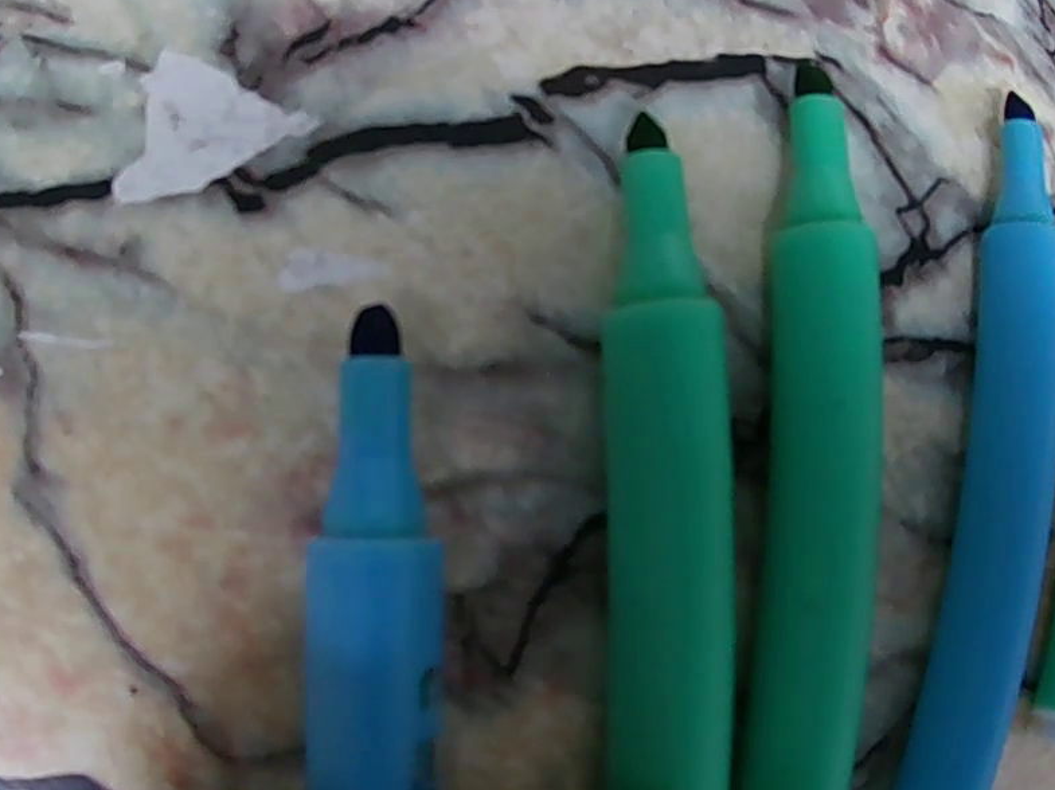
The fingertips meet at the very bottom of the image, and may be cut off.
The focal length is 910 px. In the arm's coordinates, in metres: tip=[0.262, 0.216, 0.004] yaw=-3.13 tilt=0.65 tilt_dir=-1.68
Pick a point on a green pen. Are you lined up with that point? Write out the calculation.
Green pen: pixel (667, 372)
Going straight down, the gripper lands at: (413, 764)
Error right in the picture ≈ 0.028 m
Error up in the picture ≈ 0.043 m
Picture right, in the arm's axes = (cos(yaw), sin(yaw)) = (cos(-3.13), sin(-3.13)) = (-1.000, -0.012)
Picture up, in the arm's axes = (-sin(yaw), cos(yaw)) = (0.012, -1.000)
Move = error right × picture right + error up × picture up = 0.028 × (-1.000, -0.012) + 0.043 × (0.012, -1.000) = (-0.027, -0.043) m
Target = tip + move = (0.262, 0.216) + (-0.027, -0.043) = (0.235, 0.173) m
Distance to move = √((-0.027)² + (-0.043)²) = 0.051 m
Lined up (within 0.02 m)? 0.051 ≥ 0.02, so no
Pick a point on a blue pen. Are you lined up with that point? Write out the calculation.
Blue pen: pixel (965, 711)
Going straight down, the gripper lands at: (413, 764)
Error right in the picture ≈ 0.075 m
Error up in the picture ≈ -0.004 m
Picture right, in the arm's axes = (cos(yaw), sin(yaw)) = (cos(-3.13), sin(-3.13)) = (-1.000, -0.012)
Picture up, in the arm's axes = (-sin(yaw), cos(yaw)) = (0.012, -1.000)
Move = error right × picture right + error up × picture up = 0.075 × (-1.000, -0.012) + (-0.004) × (0.012, -1.000) = (-0.075, 0.003) m
Target = tip + move = (0.262, 0.216) + (-0.075, 0.003) = (0.187, 0.219) m
Distance to move = √((-0.075)² + 0.003²) = 0.075 m
Lined up (within 0.02 m)? 0.075 ≥ 0.02, so no
